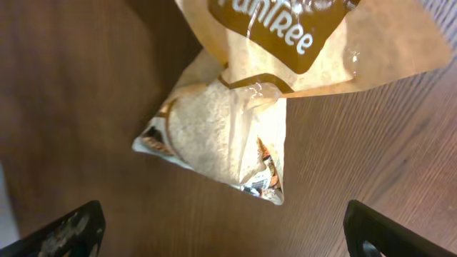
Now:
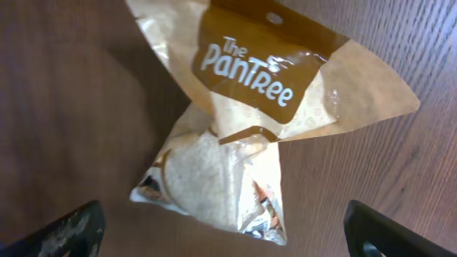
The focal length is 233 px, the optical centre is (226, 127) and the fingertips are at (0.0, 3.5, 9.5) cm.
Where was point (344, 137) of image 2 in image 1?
[354, 103]
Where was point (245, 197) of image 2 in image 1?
[249, 153]
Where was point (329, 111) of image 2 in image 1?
[347, 67]
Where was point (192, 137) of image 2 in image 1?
[199, 87]
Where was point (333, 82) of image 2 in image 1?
[357, 34]
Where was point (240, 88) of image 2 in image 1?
[258, 29]
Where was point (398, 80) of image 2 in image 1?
[433, 28]
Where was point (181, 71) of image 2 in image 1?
[195, 12]
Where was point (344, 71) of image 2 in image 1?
[371, 20]
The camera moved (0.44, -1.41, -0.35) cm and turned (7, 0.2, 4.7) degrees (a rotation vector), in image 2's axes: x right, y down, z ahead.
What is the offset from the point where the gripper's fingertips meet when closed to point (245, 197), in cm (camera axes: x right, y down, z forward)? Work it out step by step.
Same point in image 1: (249, 153)
Lens distortion: small
Without the rotation = (249, 153) rotated by (-7, -0.2, -4.7) degrees = (252, 180)
Parallax in y = 180 - 197 = -17 px
Pixels from centre = 180 - 127 = 53 px
Depth = (focal length * move down - pixels from centre * move ahead) / parallax = (233 * (-1.41) - 53 * (-0.35)) / (-17) = (-328.53 - (-18.55)) / (-17) = -309.98 / (-17) = 18.2 cm
Right of the camera = (x - centre x) * depth / focal length = (245 - 226) * 18.2 / 233 = 1.5 cm
Down from the camera = (y - centre y) * depth / focal length = (197 - 127) * 18.2 / 233 = 5.5 cm
From the fingertips = (right, down, depth) - fingertips = (1.5, 5.5, 18.2) - (0.0, 3.5, 9.5) = (1.5, 2.0, 8.7) cm
Between the fingers? no
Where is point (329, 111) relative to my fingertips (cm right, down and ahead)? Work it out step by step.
Same point in image 1: (347, 67)
Lens distortion: small
Without the rotation = (347, 67) rotated by (-7, -0.2, -4.7) degrees = (339, 87)
Parallax in y = 87 - 111 = -24 px
Pixels from centre = 87 - 127 = -40 px
Depth = (focal length * move down - pixels from centre * move ahead) / parallax = (233 * (-1.41) - (-40) * (-0.35)) / (-24) = (-328.53 - 14) / (-24) = -342.53 / (-24) = 14.3 cm
Right of the camera = (x - centre x) * depth / focal length = (329 - 226) * 14.3 / 233 = 6.3 cm
Down from the camera = (y - centre y) * depth / focal length = (111 - 127) * 14.3 / 233 = -1.0 cm
From the fingertips = (right, down, depth) - fingertips = (6.3, -1.0, 14.3) - (0.0, 3.5, 9.5) = (6.3, -4.5, 4.8) cm
Between the fingers? no
